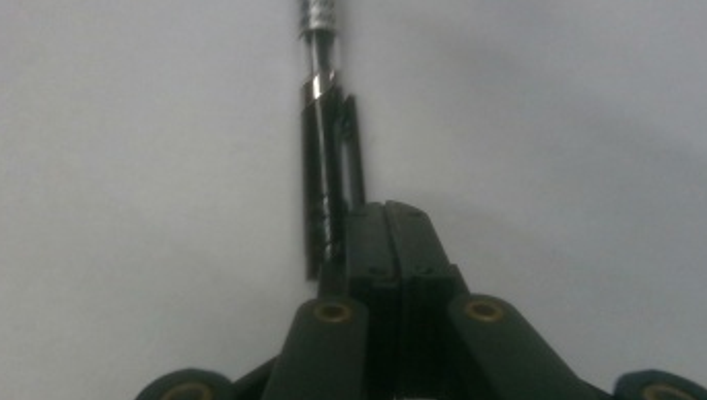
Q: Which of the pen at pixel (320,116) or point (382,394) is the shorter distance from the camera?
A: point (382,394)
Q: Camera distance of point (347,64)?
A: 13.0 cm
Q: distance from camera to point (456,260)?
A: 11.6 cm
